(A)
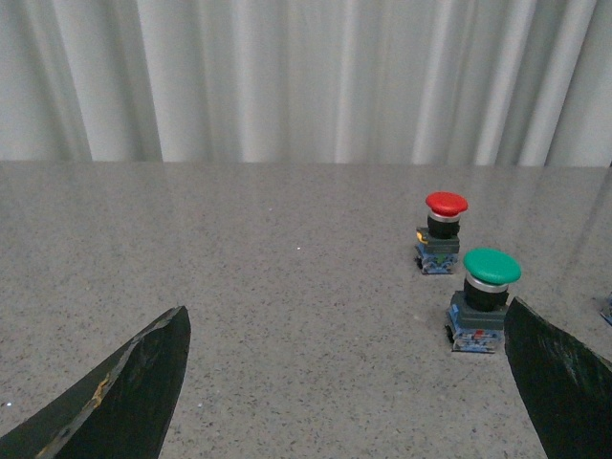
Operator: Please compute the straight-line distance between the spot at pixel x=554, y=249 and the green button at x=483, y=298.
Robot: 22.4 centimetres
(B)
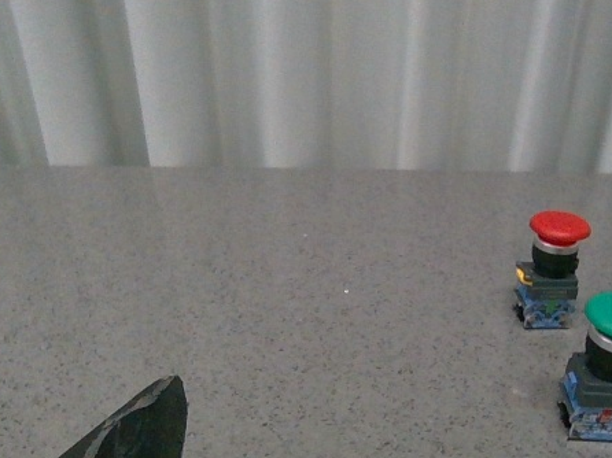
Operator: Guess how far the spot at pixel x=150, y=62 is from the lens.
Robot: 64.6 centimetres
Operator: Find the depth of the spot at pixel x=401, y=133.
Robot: 65.5 centimetres
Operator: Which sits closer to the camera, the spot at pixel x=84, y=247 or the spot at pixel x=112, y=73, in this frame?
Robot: the spot at pixel x=84, y=247
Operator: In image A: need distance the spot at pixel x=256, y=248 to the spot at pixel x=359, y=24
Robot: 38.7 centimetres
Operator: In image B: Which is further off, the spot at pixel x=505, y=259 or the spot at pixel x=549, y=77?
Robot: the spot at pixel x=549, y=77
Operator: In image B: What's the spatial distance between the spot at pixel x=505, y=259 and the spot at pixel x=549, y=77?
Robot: 27.7 centimetres
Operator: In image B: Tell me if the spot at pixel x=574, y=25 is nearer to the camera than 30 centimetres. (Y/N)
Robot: N
